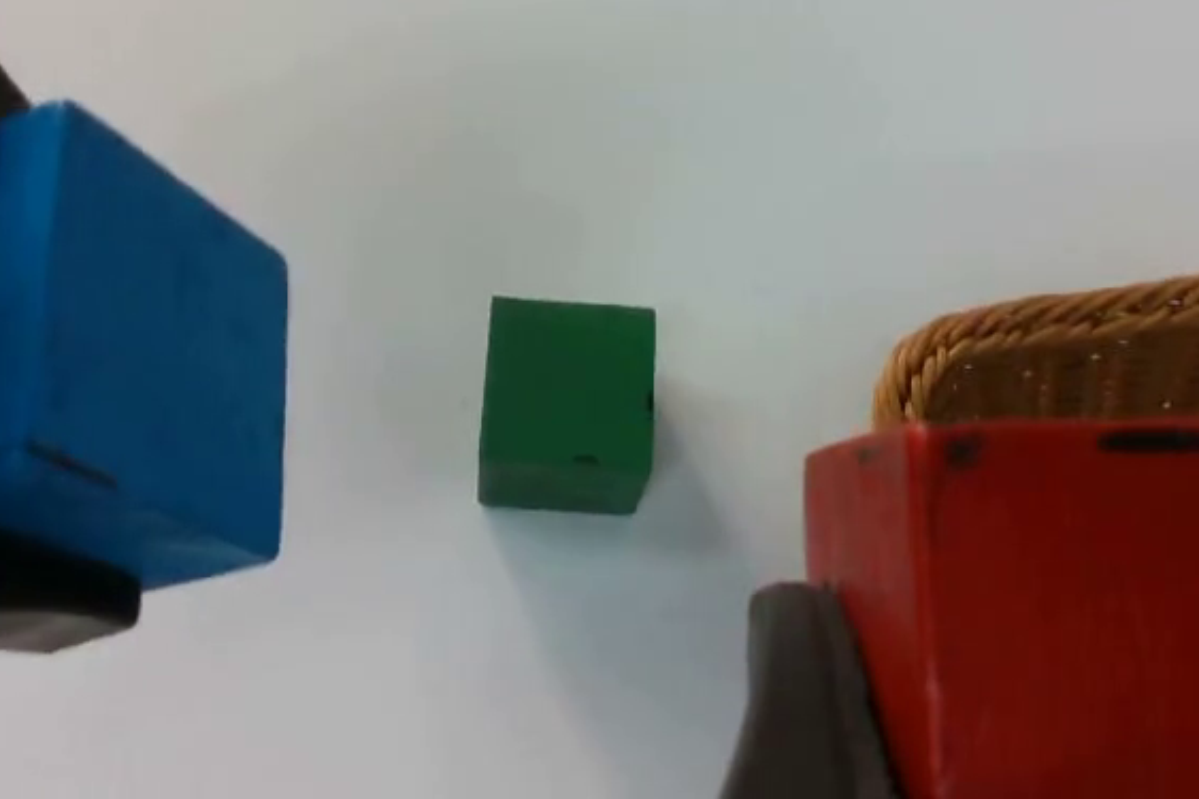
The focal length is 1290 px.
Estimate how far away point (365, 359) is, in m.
0.416
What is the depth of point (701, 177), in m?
0.456
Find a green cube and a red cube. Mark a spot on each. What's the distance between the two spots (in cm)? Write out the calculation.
Green cube: pixel (567, 405), depth ≈ 36.2 cm
Red cube: pixel (1068, 597), depth ≈ 8.4 cm
Difference in the image plane ≈ 4.3 cm
Depth difference = 36.2 - 8.4 = 27.8 cm
Total distance = sqrt(difference in the image plane^2 + depth difference^2) = sqrt(4.3^2 + 27.8^2) = 28.1 cm
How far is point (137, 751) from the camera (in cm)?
36.1
